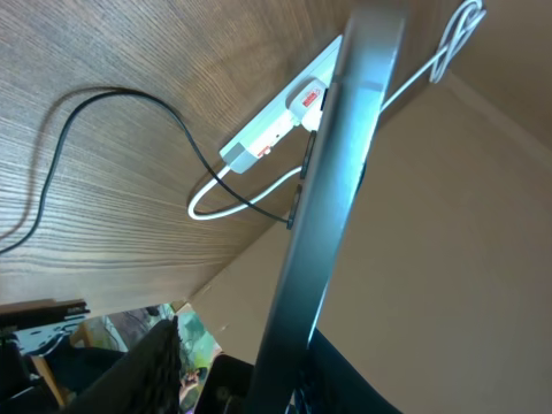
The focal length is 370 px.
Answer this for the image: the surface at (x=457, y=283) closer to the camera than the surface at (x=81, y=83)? No
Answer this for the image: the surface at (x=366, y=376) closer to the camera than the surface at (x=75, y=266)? No
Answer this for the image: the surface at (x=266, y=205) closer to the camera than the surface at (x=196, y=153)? No
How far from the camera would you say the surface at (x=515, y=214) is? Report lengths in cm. 72.7
